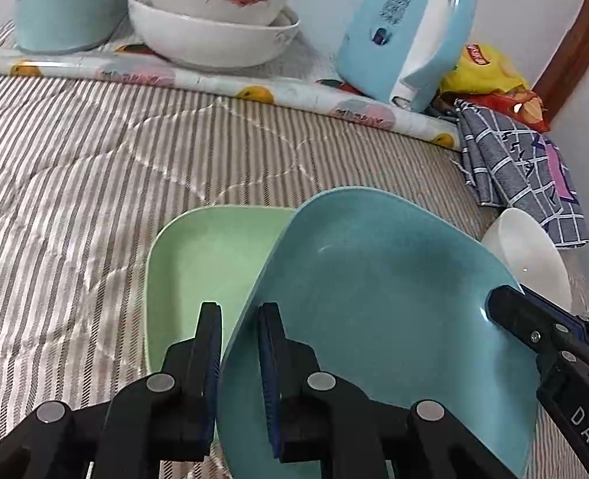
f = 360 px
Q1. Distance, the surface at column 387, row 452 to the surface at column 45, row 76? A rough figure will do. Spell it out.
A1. Forty centimetres

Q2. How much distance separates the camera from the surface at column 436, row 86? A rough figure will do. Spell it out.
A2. Forty-three centimetres

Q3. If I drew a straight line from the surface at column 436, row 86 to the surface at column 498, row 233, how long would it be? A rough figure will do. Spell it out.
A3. Twenty-five centimetres

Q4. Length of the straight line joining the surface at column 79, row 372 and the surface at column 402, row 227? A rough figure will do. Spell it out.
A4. Nineteen centimetres

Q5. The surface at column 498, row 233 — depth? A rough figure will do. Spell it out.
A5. Twenty-seven centimetres

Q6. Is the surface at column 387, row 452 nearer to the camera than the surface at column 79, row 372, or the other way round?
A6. The surface at column 387, row 452

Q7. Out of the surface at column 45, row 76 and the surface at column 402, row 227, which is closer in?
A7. The surface at column 402, row 227

